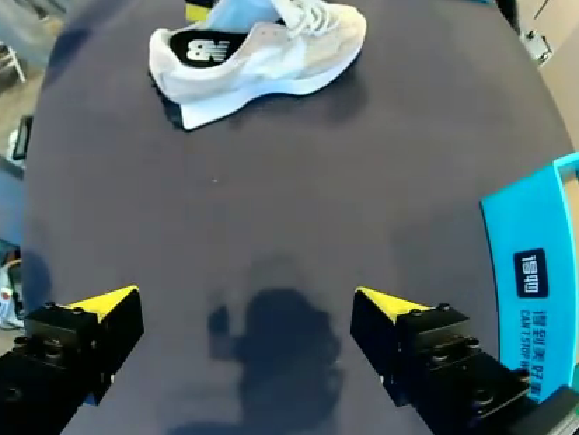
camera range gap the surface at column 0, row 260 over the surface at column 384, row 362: 55.3 cm
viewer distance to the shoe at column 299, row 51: 29.4 cm
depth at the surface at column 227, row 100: 32.3 cm
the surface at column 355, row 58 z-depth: 36.9 cm
